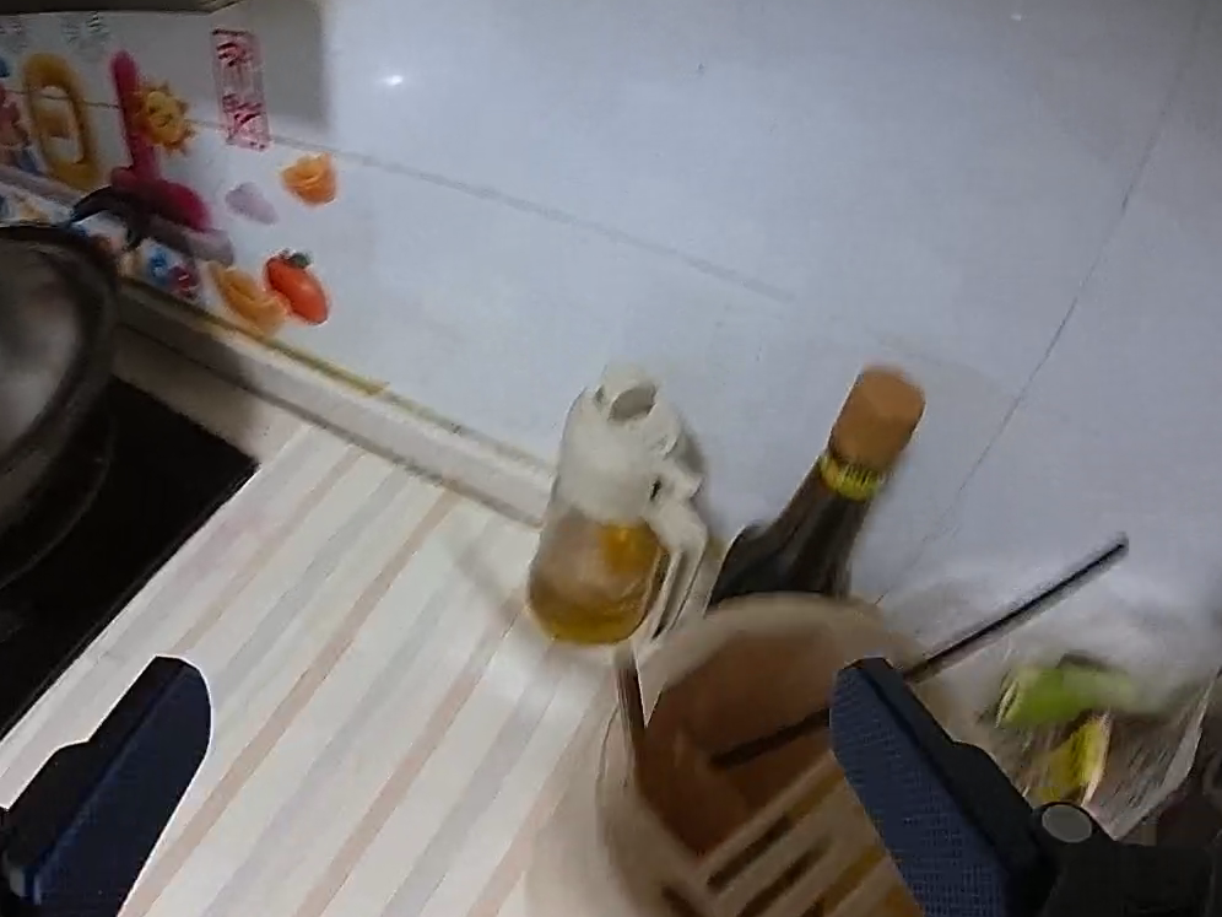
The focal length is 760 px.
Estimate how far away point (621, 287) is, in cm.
38.5
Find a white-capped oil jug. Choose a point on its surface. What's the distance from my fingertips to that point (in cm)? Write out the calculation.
Where the fingertips would meet: pixel (516, 636), depth ~ 13.1 cm
White-capped oil jug: pixel (622, 537), depth ~ 38.2 cm
Ahead = object depth - fingertip depth = 38.2 - 13.1 = 25.1 cm
Right of the fingertips ~ 5.4 cm
Down from the fingertips ~ 1.5 cm
Total distance = sqrt(ahead**2 + right**2 + down**2) = sqrt(25.1**2 + 5.4**2 + 1.5**2) = 25.7 cm
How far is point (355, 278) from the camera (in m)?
0.480
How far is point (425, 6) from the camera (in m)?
0.327
